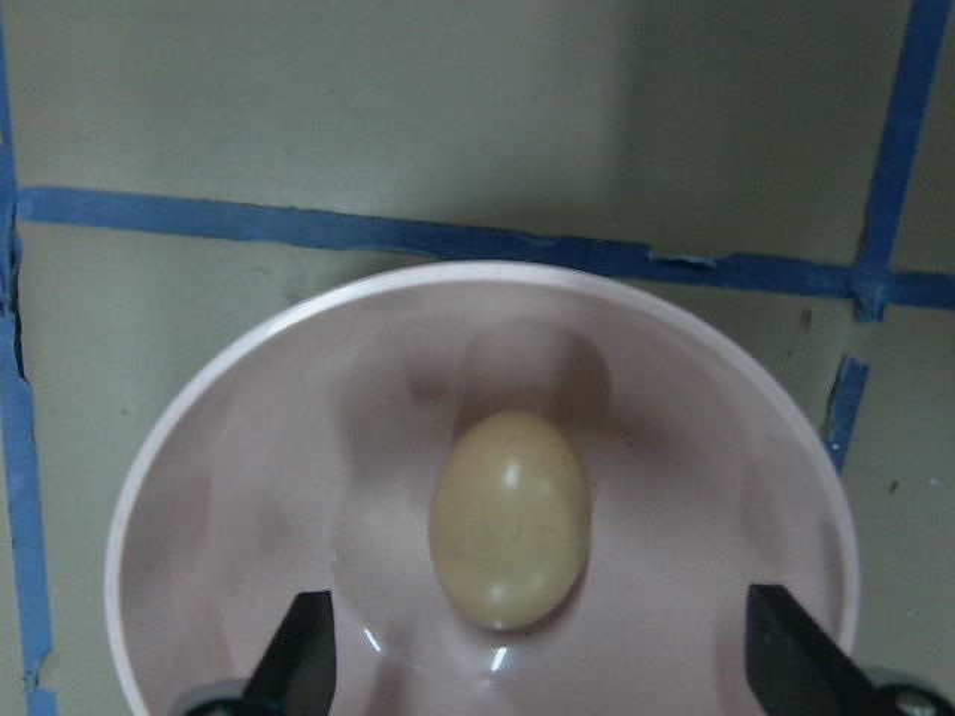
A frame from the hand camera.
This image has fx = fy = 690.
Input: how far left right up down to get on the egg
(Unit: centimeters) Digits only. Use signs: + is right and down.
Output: -0.6, -1.7
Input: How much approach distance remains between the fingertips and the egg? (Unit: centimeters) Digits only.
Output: 1.0
